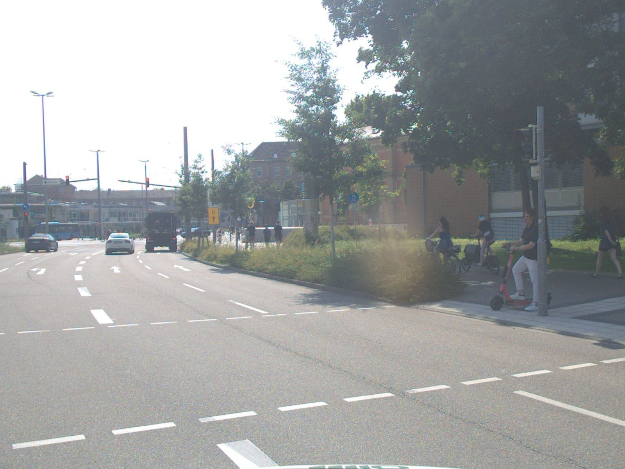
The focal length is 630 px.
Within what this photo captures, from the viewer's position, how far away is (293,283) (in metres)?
19.6

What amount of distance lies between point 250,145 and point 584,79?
17441 millimetres

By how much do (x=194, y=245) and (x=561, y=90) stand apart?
98.3 feet

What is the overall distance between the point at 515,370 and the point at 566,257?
14.1 metres

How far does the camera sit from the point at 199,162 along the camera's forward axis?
40963 mm

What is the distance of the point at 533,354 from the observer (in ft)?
26.3

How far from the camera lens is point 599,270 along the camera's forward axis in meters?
15.7

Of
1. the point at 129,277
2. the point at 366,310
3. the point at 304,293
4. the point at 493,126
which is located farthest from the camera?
the point at 129,277

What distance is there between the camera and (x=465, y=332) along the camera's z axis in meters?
9.69

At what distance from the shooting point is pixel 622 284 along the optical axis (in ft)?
46.5

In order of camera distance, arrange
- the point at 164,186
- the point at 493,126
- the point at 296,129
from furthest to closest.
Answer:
the point at 164,186
the point at 493,126
the point at 296,129

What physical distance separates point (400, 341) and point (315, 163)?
32.8 feet

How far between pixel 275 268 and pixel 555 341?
43.9ft

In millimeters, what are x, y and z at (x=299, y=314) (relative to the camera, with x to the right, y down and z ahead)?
(-254, 1471, 12132)

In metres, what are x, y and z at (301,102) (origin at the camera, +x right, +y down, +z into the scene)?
(-0.34, -3.74, 18.82)

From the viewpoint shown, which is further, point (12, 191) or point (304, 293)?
point (12, 191)

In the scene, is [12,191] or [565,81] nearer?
[565,81]

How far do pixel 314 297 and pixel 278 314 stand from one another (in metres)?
3.27

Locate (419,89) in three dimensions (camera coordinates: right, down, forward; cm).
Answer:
(300, -389, 1765)

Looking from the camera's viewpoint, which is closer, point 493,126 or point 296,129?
point 296,129

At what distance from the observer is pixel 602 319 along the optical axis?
33.7 feet

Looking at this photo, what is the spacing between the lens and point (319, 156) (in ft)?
58.8

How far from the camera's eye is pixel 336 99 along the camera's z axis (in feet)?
59.1
